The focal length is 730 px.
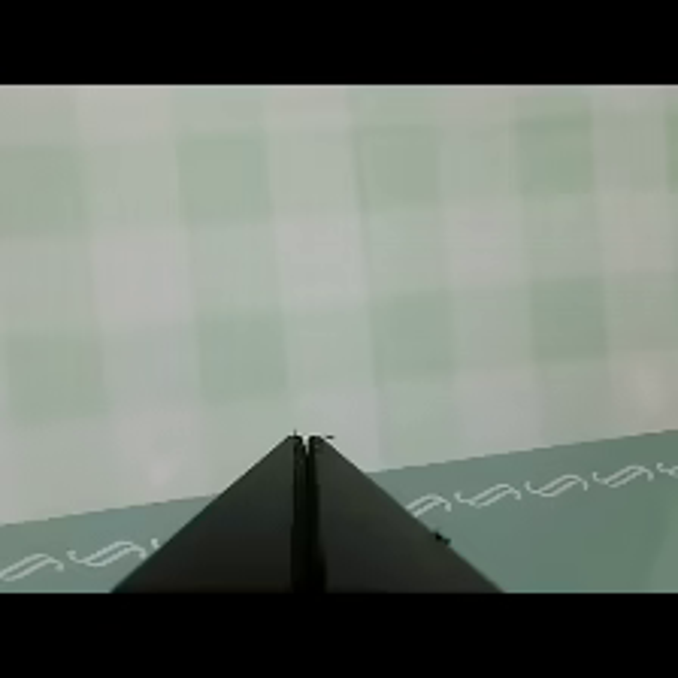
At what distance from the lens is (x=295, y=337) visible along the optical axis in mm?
325

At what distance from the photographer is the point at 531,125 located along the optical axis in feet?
1.127

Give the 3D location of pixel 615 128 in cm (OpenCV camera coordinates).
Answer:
(14.5, -10.7, 35.1)

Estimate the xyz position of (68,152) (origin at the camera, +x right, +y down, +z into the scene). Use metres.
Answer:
(-0.105, -0.084, 0.307)

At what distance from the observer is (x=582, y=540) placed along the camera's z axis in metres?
0.351

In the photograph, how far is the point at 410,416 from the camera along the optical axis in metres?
0.335

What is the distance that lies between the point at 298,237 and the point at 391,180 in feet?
0.168

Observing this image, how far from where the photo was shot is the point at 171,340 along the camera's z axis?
31.5 cm

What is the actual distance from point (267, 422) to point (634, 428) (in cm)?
18.0

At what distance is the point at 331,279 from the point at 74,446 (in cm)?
13.3

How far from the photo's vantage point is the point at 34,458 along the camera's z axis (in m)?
0.306

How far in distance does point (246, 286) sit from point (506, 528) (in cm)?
16.7

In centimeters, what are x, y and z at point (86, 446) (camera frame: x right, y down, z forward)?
(-9.8, 4.1, 30.9)

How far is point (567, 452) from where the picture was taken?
350 millimetres

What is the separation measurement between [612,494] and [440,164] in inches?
7.08

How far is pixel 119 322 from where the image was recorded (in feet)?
1.022

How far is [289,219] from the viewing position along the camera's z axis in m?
0.324

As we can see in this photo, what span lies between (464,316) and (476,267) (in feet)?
0.077
